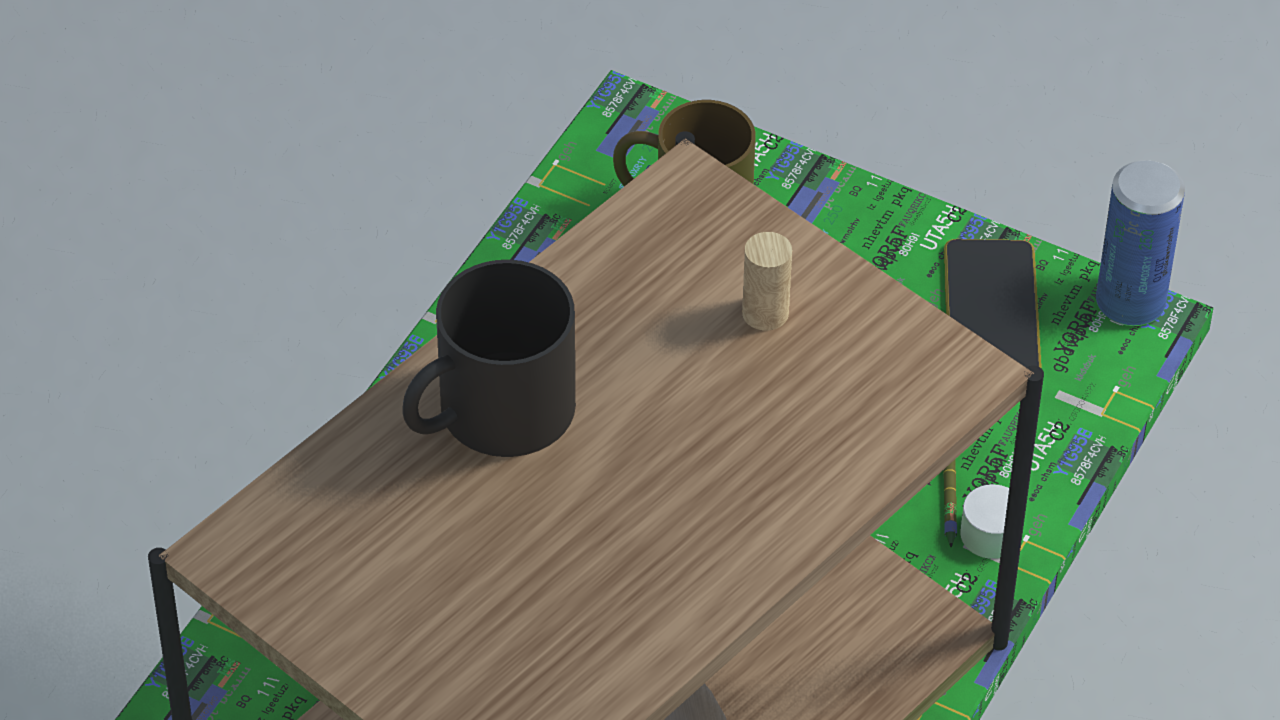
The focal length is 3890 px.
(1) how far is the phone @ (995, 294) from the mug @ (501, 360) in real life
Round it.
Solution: I get 2 feet.
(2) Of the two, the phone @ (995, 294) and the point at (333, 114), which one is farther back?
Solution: My answer is the point at (333, 114).
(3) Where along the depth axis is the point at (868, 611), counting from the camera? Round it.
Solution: I'd estimate 9 feet.
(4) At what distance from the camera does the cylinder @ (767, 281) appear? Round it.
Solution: About 8 feet from the camera.
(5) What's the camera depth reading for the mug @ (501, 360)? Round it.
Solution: Somewhere near 8 feet.
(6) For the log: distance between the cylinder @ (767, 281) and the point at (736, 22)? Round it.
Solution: I get 6 feet.
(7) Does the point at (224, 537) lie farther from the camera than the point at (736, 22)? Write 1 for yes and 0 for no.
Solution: 0
